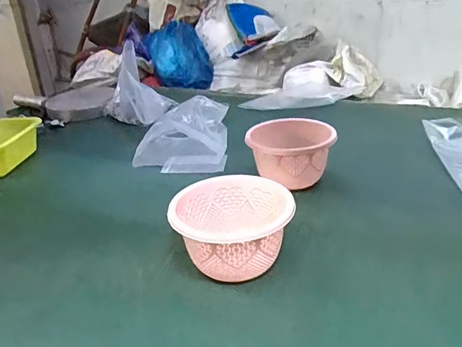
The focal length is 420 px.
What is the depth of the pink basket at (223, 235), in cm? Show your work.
Edges: (166, 214), (294, 213)
Real span: about 16.4 cm
Span in pixels = sqrt((294 - 166)^2 + (214 - 213)^2) = 128 px
Distance from the camera = focal length * real span / span in pixels = 420 * 16.4 / 128 = 53.8 cm
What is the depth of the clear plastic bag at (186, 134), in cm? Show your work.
Edges: (133, 157), (226, 156)
Real span: about 20.7 cm
Span in pixels = sqrt((226 - 133)^2 + (157 - 156)^2) = 93 px
Distance from the camera = focal length * real span / span in pixels = 420 * 20.7 / 93 = 93.5 cm
